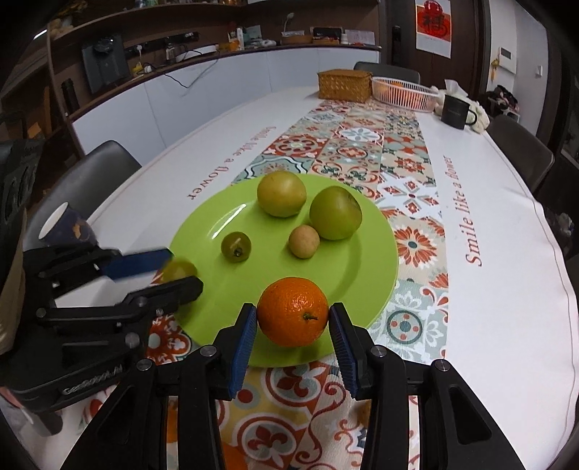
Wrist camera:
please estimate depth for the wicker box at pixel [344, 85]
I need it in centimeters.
approx. 55.0 centimeters
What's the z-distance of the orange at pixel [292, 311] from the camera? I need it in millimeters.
approx. 112 millimeters
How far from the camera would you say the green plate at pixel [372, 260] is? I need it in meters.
approx. 0.184 meters
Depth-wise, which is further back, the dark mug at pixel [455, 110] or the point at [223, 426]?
the dark mug at pixel [455, 110]
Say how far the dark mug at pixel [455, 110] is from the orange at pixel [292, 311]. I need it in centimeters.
approx. 72.9 centimeters
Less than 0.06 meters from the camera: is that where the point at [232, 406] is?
nope
